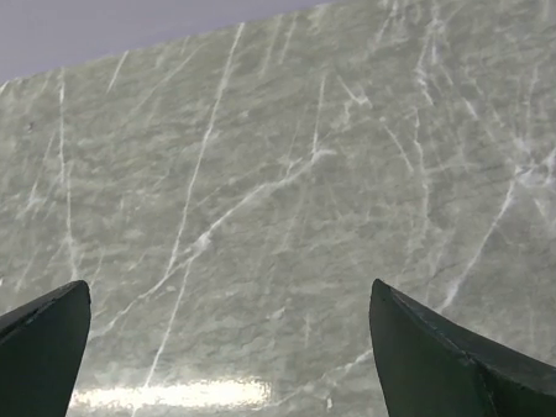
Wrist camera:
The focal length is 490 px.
more distant: pixel (x=37, y=53) or pixel (x=449, y=128): pixel (x=37, y=53)
pixel (x=387, y=42) vs pixel (x=421, y=231) farther: pixel (x=387, y=42)
depth reading for pixel (x=255, y=239): 44.9cm
